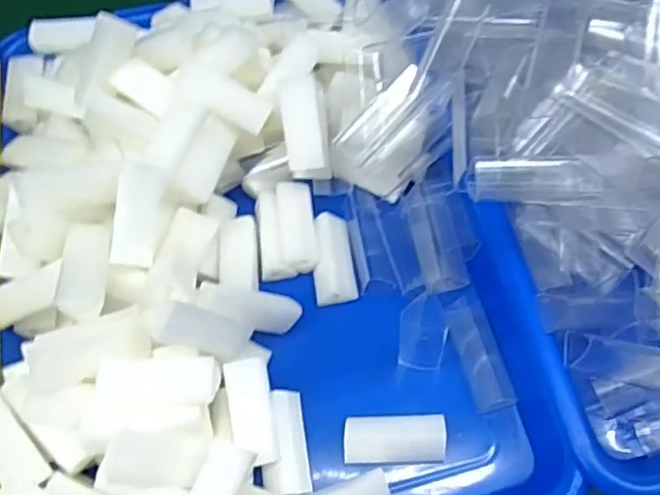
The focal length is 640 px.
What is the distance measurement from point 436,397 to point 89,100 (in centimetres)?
22.4

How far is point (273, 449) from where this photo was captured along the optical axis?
277 millimetres

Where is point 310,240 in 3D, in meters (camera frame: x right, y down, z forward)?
(-0.009, -0.003, 0.330)

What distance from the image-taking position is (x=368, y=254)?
0.328 m

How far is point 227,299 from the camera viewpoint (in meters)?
0.293

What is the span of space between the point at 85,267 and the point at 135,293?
23 millimetres

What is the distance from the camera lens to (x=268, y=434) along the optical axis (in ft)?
0.914

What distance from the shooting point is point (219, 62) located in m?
0.326

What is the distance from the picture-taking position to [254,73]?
34.4cm

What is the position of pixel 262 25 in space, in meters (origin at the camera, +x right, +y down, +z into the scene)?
(-0.035, -0.121, 0.363)

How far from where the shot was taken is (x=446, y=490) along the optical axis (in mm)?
282

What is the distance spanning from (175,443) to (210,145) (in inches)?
5.61

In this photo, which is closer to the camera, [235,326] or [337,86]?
[235,326]

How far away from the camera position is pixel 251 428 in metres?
0.277

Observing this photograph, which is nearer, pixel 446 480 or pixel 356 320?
pixel 446 480

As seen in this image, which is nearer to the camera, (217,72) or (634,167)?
(634,167)

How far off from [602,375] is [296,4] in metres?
0.271

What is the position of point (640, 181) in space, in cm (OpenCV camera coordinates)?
(14.3, -3.0, 28.0)

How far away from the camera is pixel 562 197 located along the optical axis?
29.7cm

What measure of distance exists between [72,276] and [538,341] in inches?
8.01

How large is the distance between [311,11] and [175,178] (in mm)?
146
